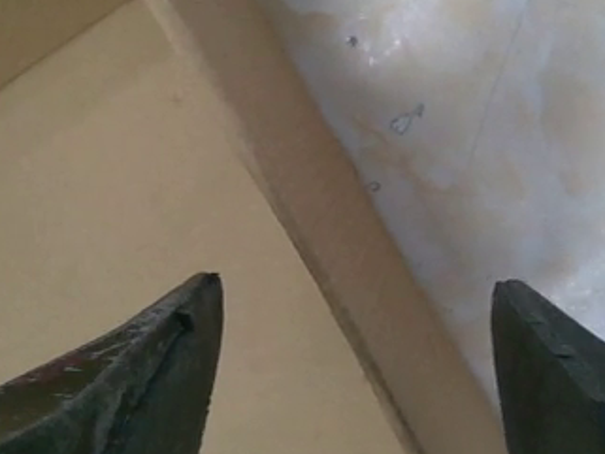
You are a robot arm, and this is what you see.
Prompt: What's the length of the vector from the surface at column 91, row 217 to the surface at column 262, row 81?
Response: Approx. 84 millimetres.

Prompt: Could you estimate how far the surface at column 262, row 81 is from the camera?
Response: Approx. 167 millimetres.

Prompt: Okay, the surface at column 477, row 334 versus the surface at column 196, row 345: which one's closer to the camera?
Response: The surface at column 196, row 345.

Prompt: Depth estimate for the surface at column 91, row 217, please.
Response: Approx. 224 millimetres.

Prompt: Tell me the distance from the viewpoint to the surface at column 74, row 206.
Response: Approx. 225 millimetres.

